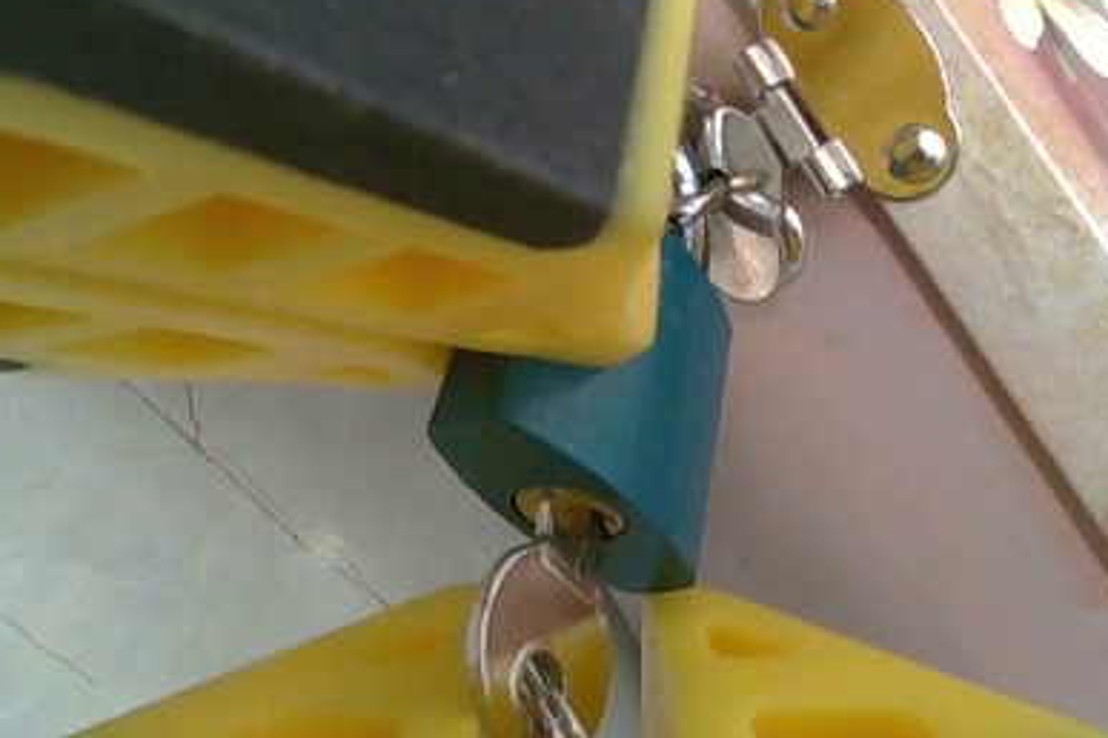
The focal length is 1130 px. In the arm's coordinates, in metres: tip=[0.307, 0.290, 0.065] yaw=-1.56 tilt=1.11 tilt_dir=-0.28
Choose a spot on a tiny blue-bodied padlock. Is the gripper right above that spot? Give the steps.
Tiny blue-bodied padlock: at (619, 436)
Spot straight below the gripper: (577, 642)
Error right in the image: about -0.011 m, ignoring height (the point only appears right of the landing spot because of the viewpoint)
Error up in the image: about 0.007 m
Image right, in the arm's axes = (cos(yaw), sin(yaw)) = (cos(-1.56), sin(-1.56)) = (0.011, -1.000)
Image up, in the arm's axes = (-sin(yaw), cos(yaw)) = (1.000, 0.011)
Move = error right * image right + error up * image up = -0.011 * (0.011, -1.000) + 0.007 * (1.000, 0.011) = (0.007, 0.011) m
Target = tip + move = (0.307, 0.290) + (0.007, 0.011) = (0.314, 0.301) m
Distance to move = sqrt(0.007^2 + 0.011^2) = 0.013 m
Lined up (within 0.02 m)? 0.013 < 0.02, so yes
